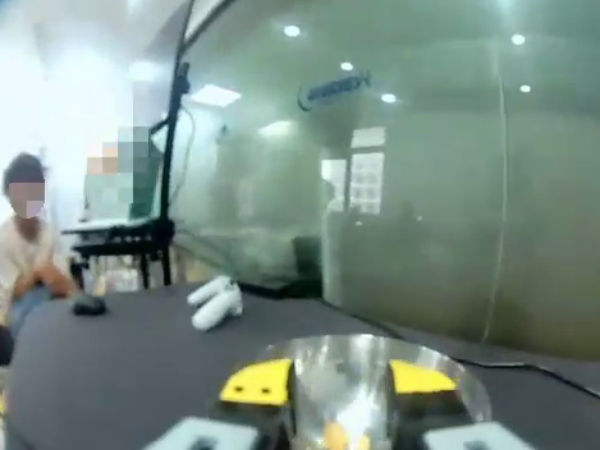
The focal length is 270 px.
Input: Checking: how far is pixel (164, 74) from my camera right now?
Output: It's 0.57 m away.
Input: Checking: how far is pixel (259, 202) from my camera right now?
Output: It's 0.88 m away.
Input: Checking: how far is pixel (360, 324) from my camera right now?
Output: It's 0.50 m away.
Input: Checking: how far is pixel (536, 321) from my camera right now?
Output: It's 0.30 m away.
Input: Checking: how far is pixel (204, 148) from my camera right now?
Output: It's 1.22 m away.
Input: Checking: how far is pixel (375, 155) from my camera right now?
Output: It's 0.56 m away.
